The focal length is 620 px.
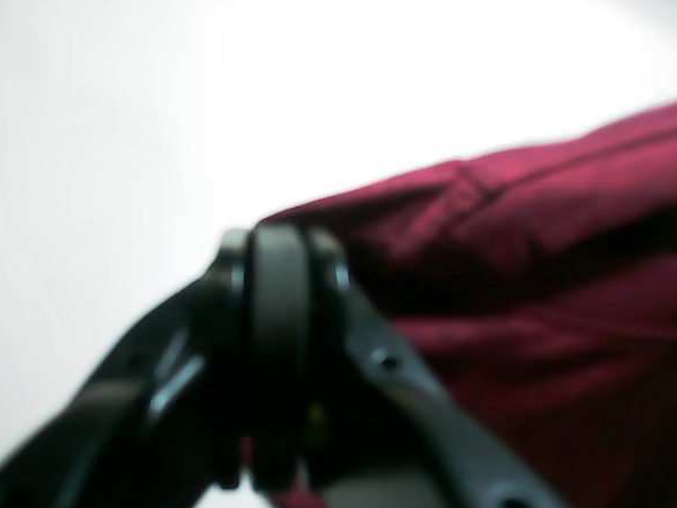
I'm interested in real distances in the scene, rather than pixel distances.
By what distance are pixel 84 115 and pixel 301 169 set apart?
128 millimetres

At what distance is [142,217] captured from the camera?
12.47 inches

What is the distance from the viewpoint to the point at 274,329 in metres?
0.099

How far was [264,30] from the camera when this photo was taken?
0.438 metres

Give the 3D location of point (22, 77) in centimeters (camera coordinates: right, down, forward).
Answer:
(-18.2, -10.1, 34.6)

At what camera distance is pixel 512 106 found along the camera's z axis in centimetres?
47.4

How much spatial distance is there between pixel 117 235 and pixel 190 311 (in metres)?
0.228

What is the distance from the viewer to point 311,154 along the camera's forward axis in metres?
0.383

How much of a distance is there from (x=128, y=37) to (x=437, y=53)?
0.224m

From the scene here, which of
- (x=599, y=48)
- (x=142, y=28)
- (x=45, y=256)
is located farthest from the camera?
(x=599, y=48)

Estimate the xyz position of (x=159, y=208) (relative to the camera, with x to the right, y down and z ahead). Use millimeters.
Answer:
(-95, -24, 323)

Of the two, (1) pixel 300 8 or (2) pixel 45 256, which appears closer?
(2) pixel 45 256

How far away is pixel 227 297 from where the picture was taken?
3.90 inches

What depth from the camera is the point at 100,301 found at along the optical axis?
0.920 ft

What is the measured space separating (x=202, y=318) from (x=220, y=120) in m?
0.298

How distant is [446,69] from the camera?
47.7cm

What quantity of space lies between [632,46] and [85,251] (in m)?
0.501

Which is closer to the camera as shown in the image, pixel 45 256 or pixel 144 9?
pixel 45 256

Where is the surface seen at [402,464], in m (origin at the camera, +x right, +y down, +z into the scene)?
(0.007, 0.025, 0.074)

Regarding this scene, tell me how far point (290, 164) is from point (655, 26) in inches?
16.73

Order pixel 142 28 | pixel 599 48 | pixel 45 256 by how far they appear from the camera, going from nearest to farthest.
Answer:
pixel 45 256 < pixel 142 28 < pixel 599 48

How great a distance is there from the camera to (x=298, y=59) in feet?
1.420
